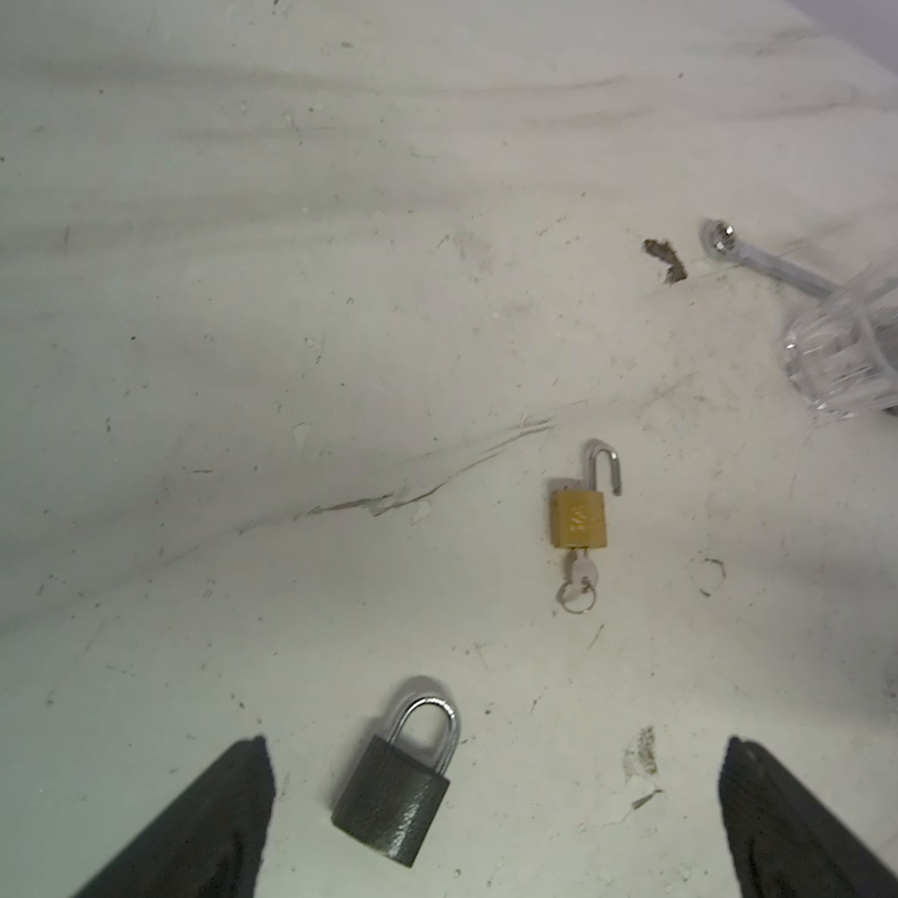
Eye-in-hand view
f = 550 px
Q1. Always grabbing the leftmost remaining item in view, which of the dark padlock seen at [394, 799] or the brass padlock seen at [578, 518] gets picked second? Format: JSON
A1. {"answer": "the brass padlock"}

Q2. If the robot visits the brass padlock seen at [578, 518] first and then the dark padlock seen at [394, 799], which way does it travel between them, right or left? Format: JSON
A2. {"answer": "left"}

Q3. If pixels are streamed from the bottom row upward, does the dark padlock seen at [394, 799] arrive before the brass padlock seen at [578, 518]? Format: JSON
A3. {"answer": "yes"}

